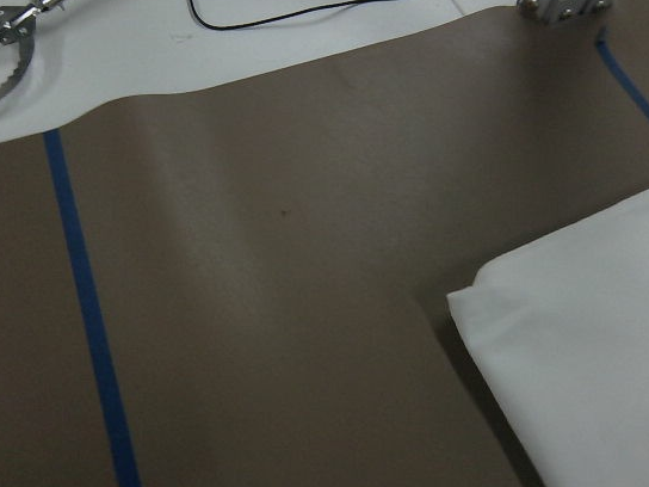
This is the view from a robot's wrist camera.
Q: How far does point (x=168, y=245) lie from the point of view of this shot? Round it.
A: 13 inches
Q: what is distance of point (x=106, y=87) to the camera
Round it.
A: 20 inches
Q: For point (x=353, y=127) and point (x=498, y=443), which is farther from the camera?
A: point (x=353, y=127)
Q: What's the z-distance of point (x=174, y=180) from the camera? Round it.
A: 14 inches
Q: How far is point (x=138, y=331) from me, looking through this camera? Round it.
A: 12 inches
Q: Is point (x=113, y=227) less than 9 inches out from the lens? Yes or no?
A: no
